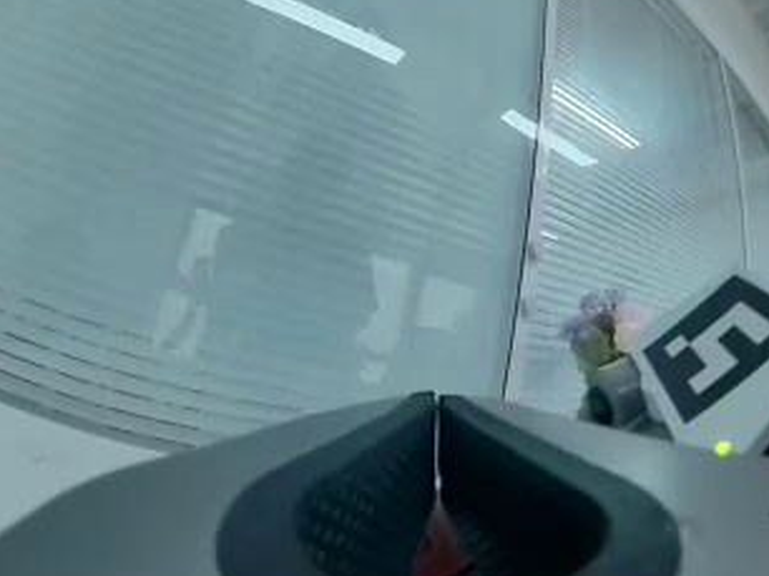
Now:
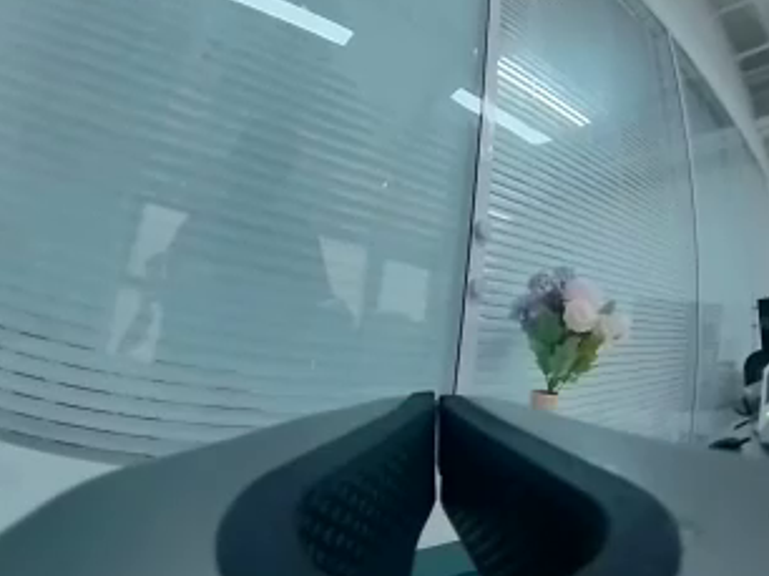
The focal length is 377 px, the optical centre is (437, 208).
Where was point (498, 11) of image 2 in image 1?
[553, 35]
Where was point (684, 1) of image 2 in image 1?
[734, 23]
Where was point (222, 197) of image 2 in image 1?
[278, 205]
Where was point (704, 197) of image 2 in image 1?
[755, 225]
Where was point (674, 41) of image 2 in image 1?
[725, 64]
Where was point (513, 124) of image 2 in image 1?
[564, 146]
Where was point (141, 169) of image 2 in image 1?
[202, 174]
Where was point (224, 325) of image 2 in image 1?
[273, 329]
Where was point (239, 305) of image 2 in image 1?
[289, 310]
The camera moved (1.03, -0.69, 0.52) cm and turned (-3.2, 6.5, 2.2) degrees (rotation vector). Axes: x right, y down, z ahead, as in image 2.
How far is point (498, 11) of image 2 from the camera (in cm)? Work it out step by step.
Same point in image 1: (553, 35)
Lens distortion: too large to triangulate
Estimated depth ≈ 76.1 cm
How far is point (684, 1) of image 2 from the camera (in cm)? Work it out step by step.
Same point in image 1: (734, 23)
Lens distortion: too large to triangulate
Estimated depth ≈ 184.3 cm
